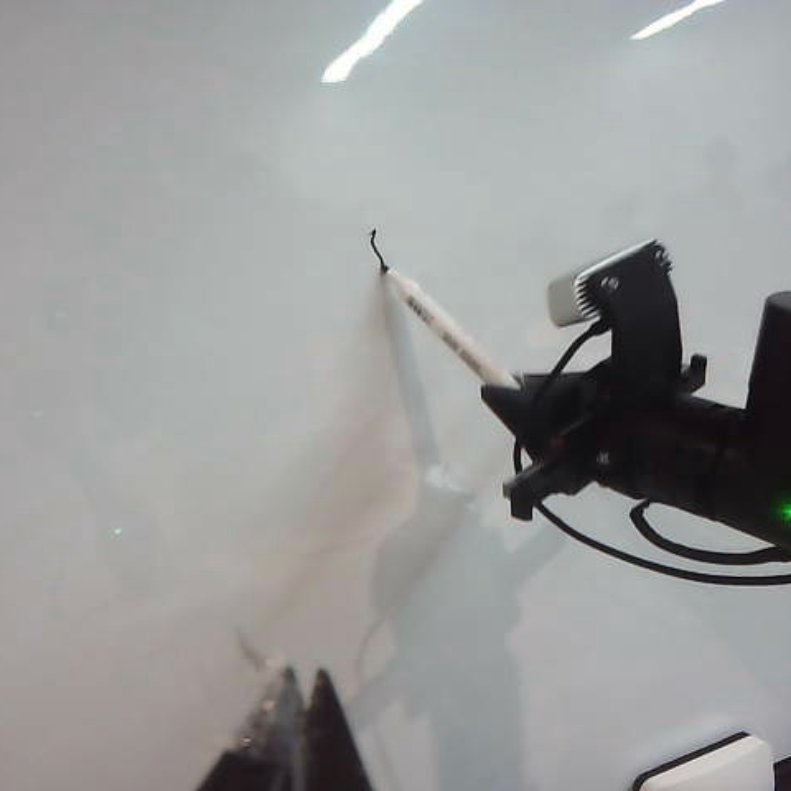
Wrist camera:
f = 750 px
camera range to the whiteboard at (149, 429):
49.2cm
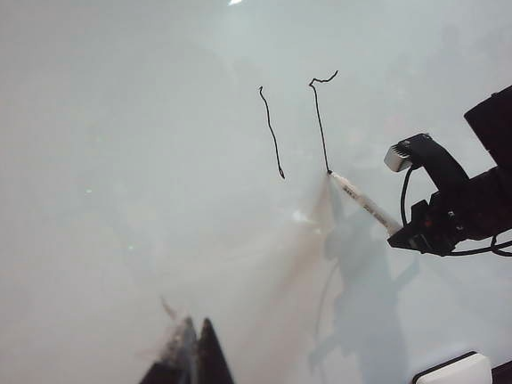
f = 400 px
camera range to the whiteboard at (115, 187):
50.6cm
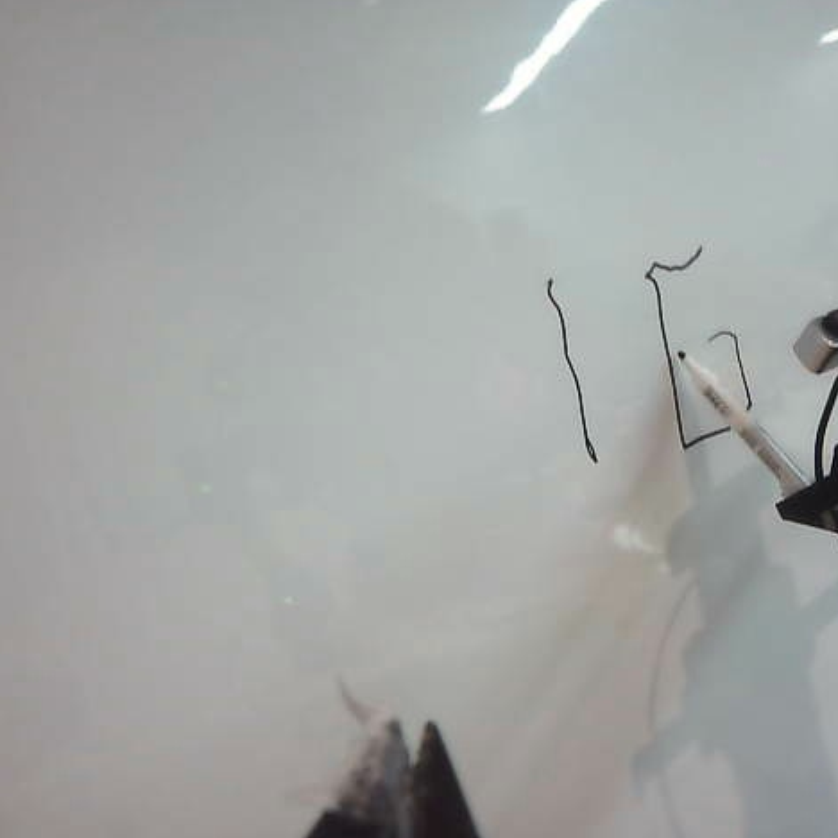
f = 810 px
camera range to the whiteboard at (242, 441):
50.8cm
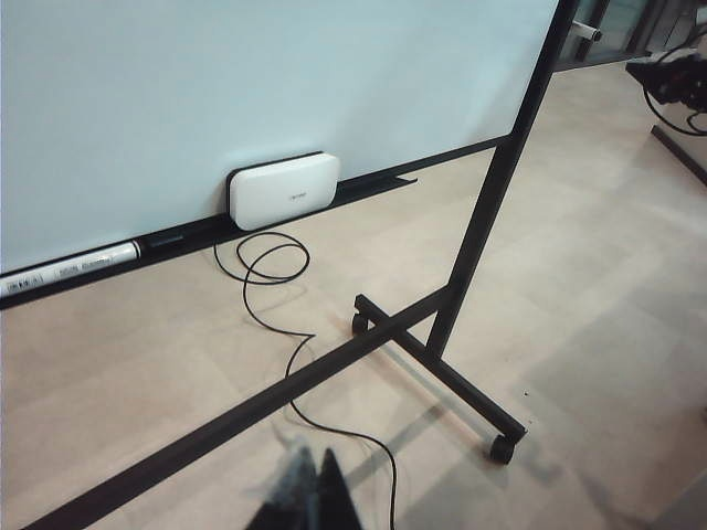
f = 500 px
camera range to the whiteboard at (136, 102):
38.7cm
